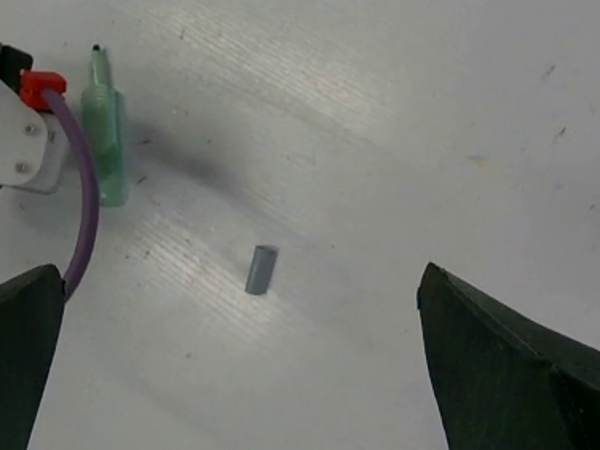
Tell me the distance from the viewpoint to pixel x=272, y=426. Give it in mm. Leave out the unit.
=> 404
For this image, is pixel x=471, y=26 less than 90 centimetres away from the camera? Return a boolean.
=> true
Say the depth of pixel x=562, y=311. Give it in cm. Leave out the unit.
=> 35.6
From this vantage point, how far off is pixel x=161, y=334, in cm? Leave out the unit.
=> 42.7
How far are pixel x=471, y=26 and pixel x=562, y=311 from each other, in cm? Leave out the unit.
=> 17.1
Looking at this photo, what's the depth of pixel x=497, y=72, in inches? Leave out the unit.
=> 14.4
